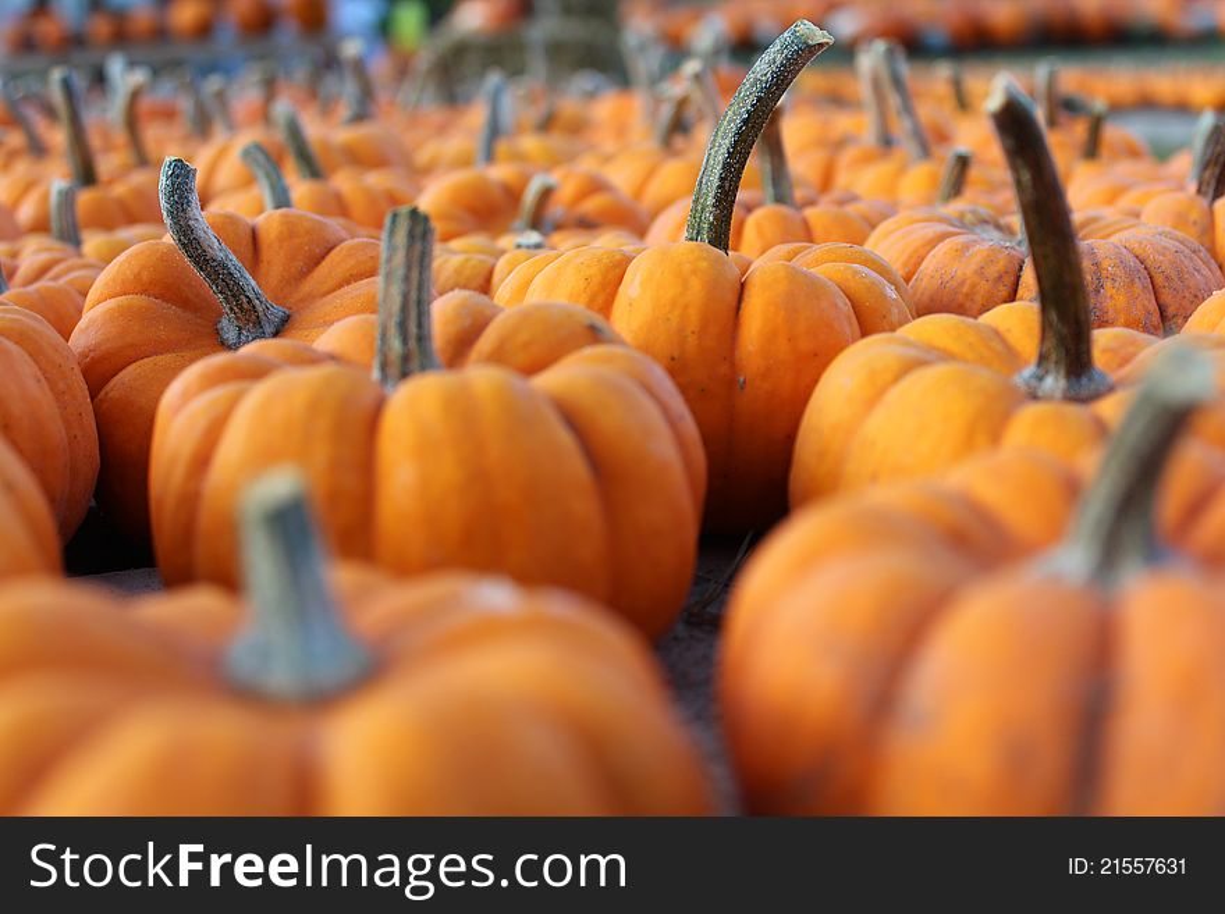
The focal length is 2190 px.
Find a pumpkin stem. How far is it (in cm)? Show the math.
Pixel: (1048, 252)
Edges: (1009, 77), (1076, 399)
Span in the image = √((1076 − 1009)² + (399 − 77)²) = 329 px
Physical span ≈ 5.1 cm
Distance = focal length × physical span ÷ span in the image = 2190 × 5.1 ÷ 329 = 33.9 cm
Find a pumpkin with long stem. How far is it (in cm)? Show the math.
Pixel: (446, 447)
Edges: (157, 418), (705, 476)
Span in the image = √((705 − 157)² + (476 − 418)²) = 551 px
Physical span ≈ 8.2 cm
Distance = focal length × physical span ÷ span in the image = 2190 × 8.2 ÷ 551 = 32.6 cm
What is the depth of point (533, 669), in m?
0.253
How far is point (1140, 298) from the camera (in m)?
0.446
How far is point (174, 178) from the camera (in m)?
0.398
